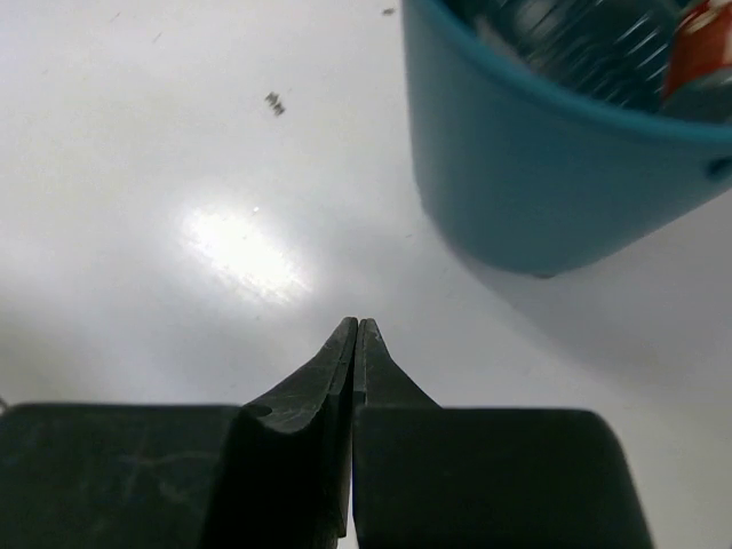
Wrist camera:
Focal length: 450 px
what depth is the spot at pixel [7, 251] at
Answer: Approx. 44.8 cm.
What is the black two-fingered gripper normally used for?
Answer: It is used for grasping and picking up objects.
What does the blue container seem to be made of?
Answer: Plastic
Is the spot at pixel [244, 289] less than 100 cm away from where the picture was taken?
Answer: Yes.
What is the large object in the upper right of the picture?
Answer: A blue bin
